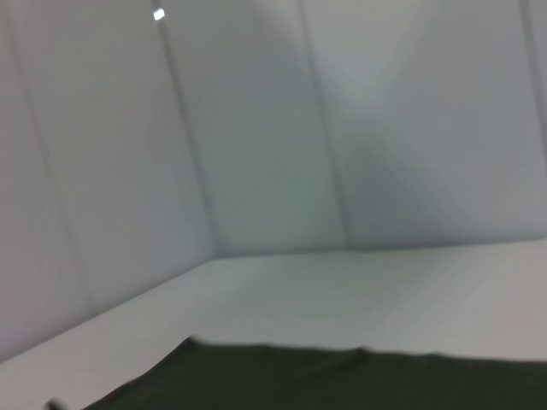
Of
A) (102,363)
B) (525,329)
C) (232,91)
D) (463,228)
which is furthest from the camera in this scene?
(232,91)

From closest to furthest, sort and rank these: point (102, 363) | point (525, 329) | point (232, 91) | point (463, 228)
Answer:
1. point (525, 329)
2. point (102, 363)
3. point (463, 228)
4. point (232, 91)

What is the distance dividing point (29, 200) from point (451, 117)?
77.8cm

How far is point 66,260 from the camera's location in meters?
1.014

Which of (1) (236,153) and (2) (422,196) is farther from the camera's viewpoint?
(1) (236,153)

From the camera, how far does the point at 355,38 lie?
0.973 meters

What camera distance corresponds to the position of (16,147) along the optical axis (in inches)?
37.39

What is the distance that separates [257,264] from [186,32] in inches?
22.18

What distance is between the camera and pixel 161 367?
0.705m

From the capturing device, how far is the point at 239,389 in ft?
1.927

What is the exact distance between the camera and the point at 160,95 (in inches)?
48.42

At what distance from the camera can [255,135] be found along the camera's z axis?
1170 mm

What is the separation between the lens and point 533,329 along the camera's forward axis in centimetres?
58.5

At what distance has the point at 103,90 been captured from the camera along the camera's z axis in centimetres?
111.0

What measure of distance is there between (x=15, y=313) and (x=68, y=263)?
0.134 meters

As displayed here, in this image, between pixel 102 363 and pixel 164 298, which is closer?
pixel 102 363

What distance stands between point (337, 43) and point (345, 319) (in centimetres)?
54.2

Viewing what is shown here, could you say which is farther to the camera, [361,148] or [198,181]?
[198,181]

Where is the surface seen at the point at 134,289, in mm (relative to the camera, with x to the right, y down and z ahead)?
(-316, 182, 1142)

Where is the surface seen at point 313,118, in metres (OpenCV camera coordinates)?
(0.072, -0.183, 1.071)

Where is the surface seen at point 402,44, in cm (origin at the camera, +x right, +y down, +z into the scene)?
(22.0, -28.8, 92.8)

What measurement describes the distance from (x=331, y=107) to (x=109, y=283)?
587 mm

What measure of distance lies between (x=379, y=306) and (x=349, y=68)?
476 millimetres
